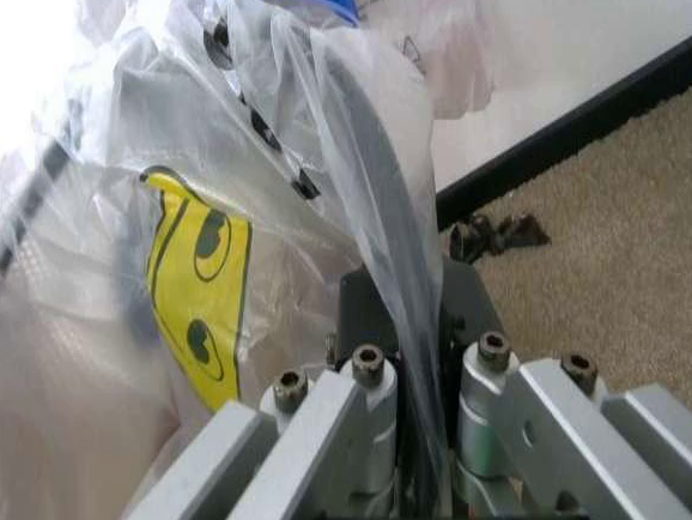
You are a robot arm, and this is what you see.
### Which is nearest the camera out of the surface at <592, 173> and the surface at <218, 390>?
The surface at <218, 390>.

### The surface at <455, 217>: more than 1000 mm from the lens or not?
No.

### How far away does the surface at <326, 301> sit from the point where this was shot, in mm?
143 mm.

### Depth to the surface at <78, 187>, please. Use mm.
165 mm.

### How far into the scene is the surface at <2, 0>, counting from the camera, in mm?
393 mm.

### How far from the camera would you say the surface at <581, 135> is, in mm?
473 mm.

